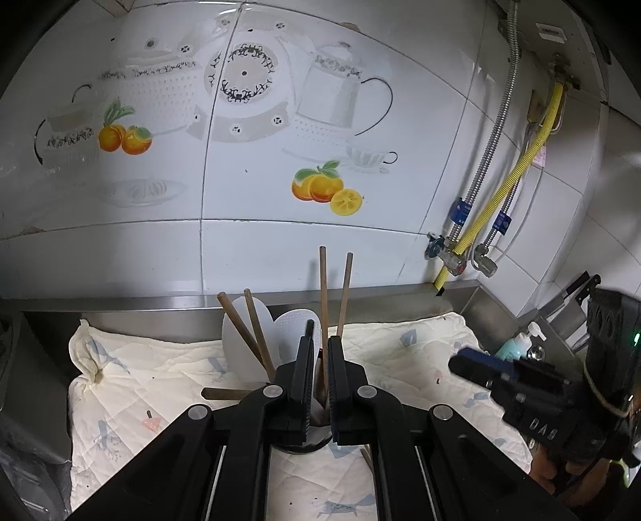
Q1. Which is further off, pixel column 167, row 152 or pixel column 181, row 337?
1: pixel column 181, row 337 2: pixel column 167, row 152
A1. 1: pixel column 181, row 337

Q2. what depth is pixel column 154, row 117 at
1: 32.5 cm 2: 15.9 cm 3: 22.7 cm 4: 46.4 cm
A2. 2: 15.9 cm

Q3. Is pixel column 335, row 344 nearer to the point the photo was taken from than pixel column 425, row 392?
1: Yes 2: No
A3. 1: Yes

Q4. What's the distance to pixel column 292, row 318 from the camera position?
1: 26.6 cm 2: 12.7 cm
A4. 1: 26.6 cm

